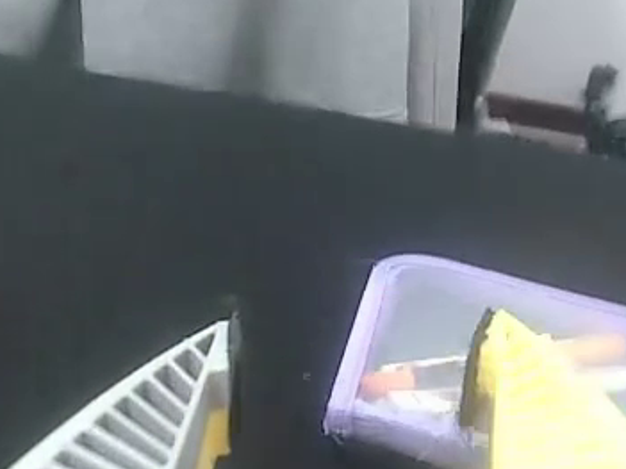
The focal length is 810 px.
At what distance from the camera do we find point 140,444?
0.101 metres

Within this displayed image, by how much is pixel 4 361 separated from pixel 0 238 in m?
0.079

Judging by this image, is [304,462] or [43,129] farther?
[43,129]

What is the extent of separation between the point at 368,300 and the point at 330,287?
2.5 centimetres

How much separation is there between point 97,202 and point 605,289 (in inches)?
11.29

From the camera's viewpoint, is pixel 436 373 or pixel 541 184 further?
pixel 541 184

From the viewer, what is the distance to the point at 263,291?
0.414 meters

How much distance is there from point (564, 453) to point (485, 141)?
0.464 m

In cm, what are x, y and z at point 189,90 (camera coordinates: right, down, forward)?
(-8.2, -9.6, 53.6)

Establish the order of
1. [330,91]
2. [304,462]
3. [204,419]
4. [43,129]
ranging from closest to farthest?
[204,419]
[304,462]
[43,129]
[330,91]

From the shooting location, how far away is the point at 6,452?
0.325m

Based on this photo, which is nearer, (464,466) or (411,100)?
(464,466)

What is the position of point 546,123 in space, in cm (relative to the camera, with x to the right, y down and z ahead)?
(51.7, -24.5, 177.9)

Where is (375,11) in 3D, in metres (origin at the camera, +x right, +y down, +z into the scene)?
(0.055, -0.196, 0.704)

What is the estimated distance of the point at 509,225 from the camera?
0.487 meters

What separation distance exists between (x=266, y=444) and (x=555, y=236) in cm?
23.3

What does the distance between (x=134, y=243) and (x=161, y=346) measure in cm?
7.0

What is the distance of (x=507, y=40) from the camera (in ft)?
5.607

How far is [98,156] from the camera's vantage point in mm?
472

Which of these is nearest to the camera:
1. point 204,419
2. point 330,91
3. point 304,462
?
point 204,419

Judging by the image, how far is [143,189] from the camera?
45.7cm

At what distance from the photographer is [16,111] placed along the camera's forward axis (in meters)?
0.489

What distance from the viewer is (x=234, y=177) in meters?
0.478
